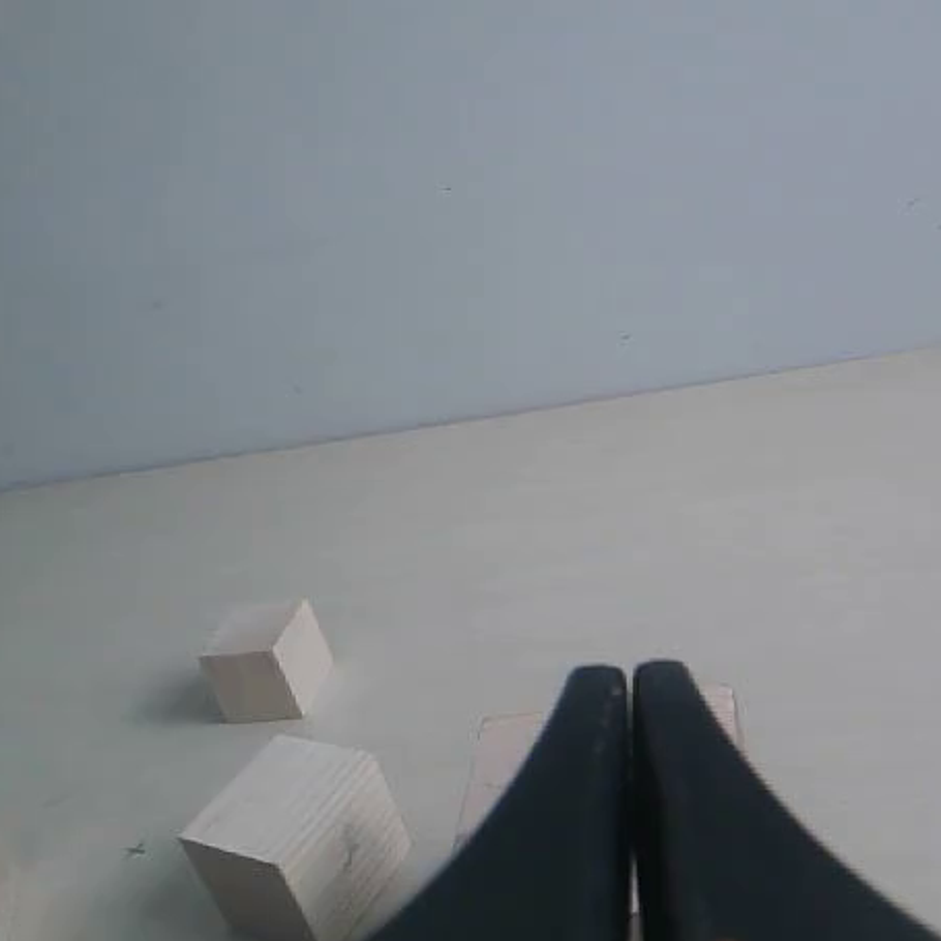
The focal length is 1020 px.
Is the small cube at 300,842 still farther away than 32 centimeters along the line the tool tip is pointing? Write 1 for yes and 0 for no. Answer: 0
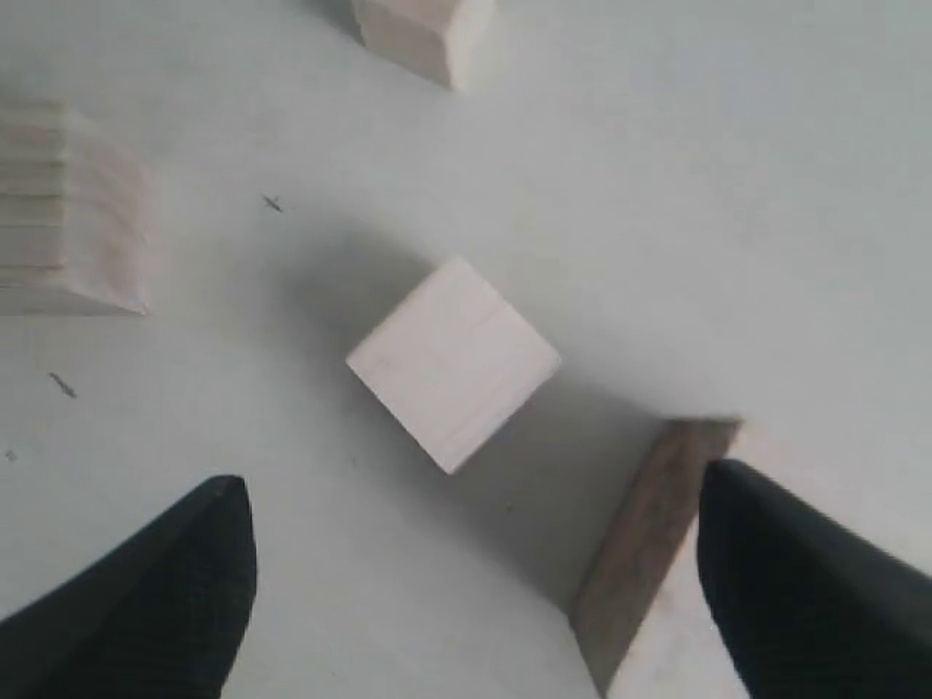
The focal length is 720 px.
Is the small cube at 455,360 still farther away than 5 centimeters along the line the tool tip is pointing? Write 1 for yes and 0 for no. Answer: 1
